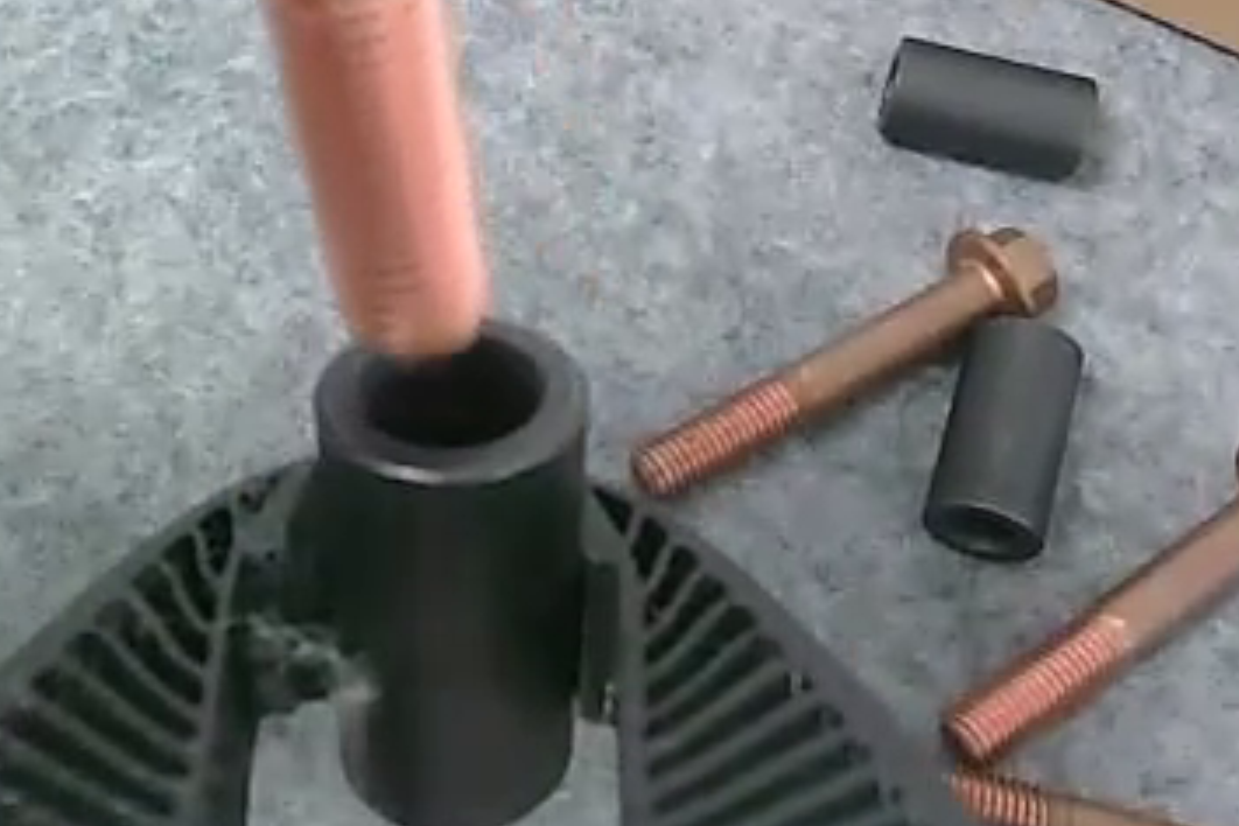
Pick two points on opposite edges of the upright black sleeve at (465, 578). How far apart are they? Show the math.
True span ≈ 2.2 cm
Edges: (280, 567), (584, 586)
Apparent span = √((584 - 280)² + (586 - 567)²) = 305 px
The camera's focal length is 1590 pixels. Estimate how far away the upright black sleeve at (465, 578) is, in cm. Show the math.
Distance = focal length × true span / apparent span = 1590 × 2.2 / 305 = 11.5 cm
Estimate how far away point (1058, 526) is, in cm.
24.4
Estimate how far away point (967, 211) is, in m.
0.274
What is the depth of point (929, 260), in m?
0.268
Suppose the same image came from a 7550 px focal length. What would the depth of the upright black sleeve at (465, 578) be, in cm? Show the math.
Distance = focal length × true span / apparent span = 7550 × 2.2 / 305 = 54.5 cm
